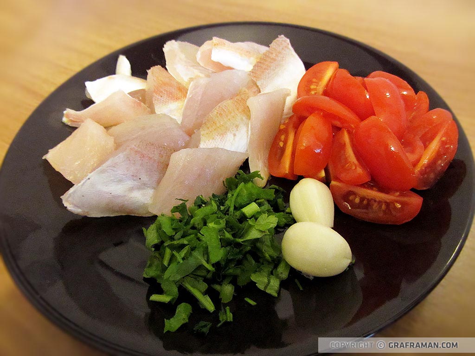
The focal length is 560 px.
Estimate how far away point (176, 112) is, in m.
0.273
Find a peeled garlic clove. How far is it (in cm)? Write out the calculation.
Location: (315, 250)
Opposite edges: (283, 238), (350, 262)
Apparent size = √((350 − 283)² + (262 − 238)²) = 71 px
Real size ≈ 2.7 cm
Depth = focal length × real size ÷ apparent size = 560 × 2.7 ÷ 71 = 21.3 cm
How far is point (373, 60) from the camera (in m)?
0.297
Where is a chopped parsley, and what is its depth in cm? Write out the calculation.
Location: (219, 249)
Opposite edges: (150, 300), (281, 196)
Apparent size = √((281 − 150)² + (300 − 196)²) = 167 px
Real size ≈ 6.3 cm
Depth = focal length × real size ÷ apparent size = 560 × 6.3 ÷ 167 = 21.1 cm
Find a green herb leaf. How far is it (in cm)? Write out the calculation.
Location: (178, 318)
Opposite edges: (164, 332), (189, 304)
Apparent size = √((189 − 164)² + (332 − 304)²) = 38 px
Real size ≈ 1.3 cm
Depth = focal length × real size ÷ apparent size = 560 × 1.3 ÷ 38 = 19.2 cm
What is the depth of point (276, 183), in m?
0.252
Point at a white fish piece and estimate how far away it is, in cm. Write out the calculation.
Location: (125, 178)
Opposite edges: (74, 213), (185, 134)
Apparent size = √((185 − 74)² + (213 − 134)²) = 136 px
Real size ≈ 5.8 cm
Depth = focal length × real size ÷ apparent size = 560 × 5.8 ÷ 136 = 23.9 cm
